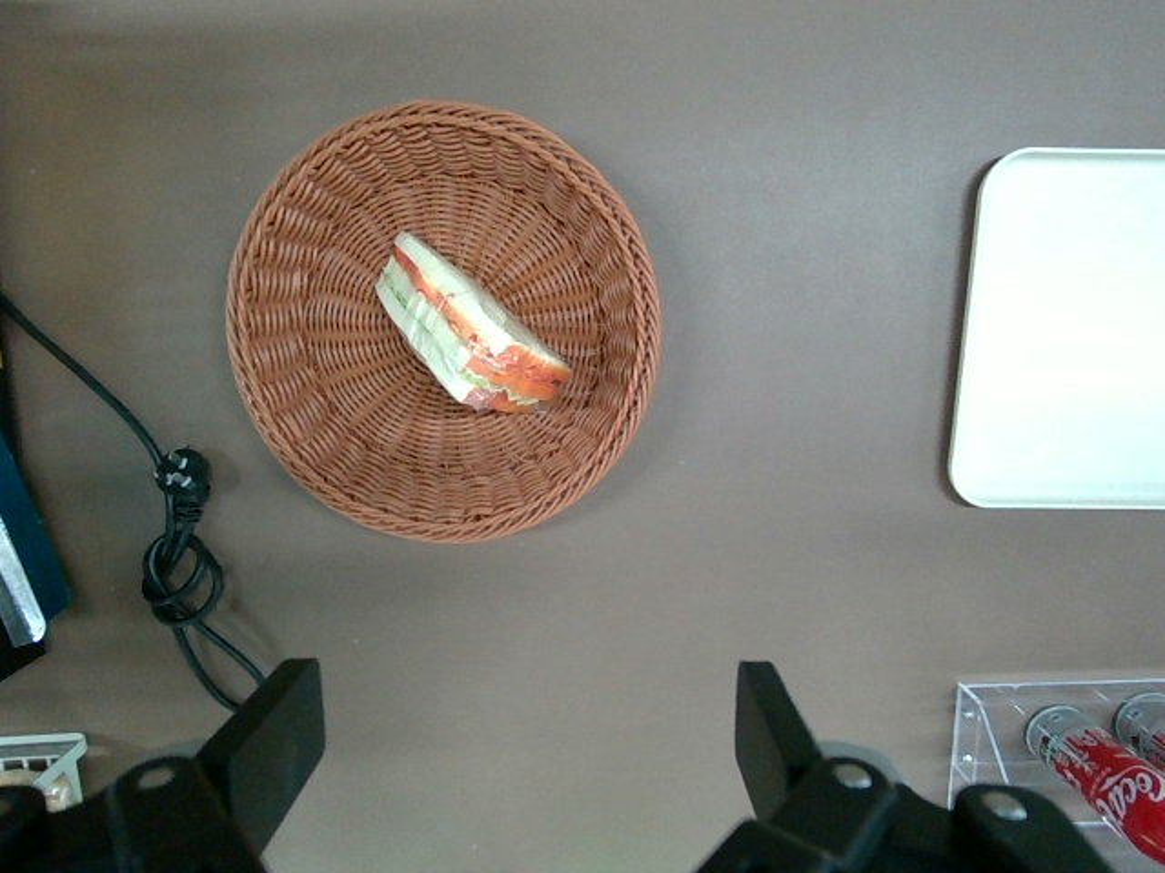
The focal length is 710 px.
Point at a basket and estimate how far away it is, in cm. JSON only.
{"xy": [328, 402], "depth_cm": 52.5}
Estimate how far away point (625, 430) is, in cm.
48.4
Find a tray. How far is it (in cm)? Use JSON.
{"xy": [1073, 328], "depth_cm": 52.8}
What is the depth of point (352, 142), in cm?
45.5
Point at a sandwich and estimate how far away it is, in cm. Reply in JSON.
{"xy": [470, 328], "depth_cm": 41.3}
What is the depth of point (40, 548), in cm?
52.3
